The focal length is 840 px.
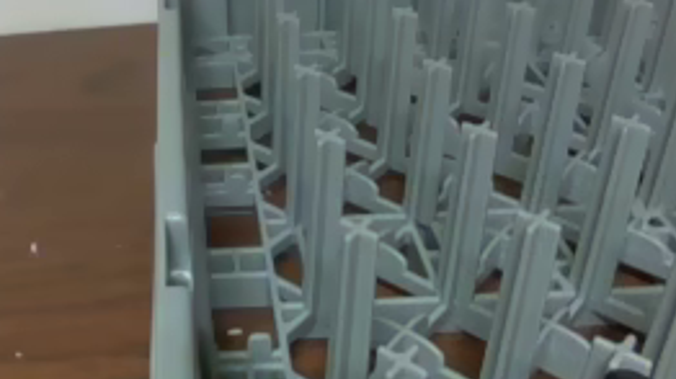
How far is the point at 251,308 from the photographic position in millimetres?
339

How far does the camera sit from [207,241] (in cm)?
37.3

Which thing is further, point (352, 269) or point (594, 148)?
point (594, 148)

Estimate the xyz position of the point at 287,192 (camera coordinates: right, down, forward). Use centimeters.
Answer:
(-2.4, 0.1, 38.6)

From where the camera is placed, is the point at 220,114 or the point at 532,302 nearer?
the point at 532,302

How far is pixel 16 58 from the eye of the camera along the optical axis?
0.549m

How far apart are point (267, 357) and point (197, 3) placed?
0.279 m

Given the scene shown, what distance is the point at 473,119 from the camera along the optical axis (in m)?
0.485

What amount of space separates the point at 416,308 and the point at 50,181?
20.6 cm

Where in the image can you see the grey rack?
(429, 197)

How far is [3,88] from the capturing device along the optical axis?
1.680 ft

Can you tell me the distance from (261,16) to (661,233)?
25.7cm

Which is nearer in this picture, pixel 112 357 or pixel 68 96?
pixel 112 357

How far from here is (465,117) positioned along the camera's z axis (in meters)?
0.485

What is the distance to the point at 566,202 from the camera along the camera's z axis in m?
0.416

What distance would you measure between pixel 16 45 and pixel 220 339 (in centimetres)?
34.3

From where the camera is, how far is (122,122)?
0.485 metres

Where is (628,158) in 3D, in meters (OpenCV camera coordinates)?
(0.100, -0.012, 0.322)
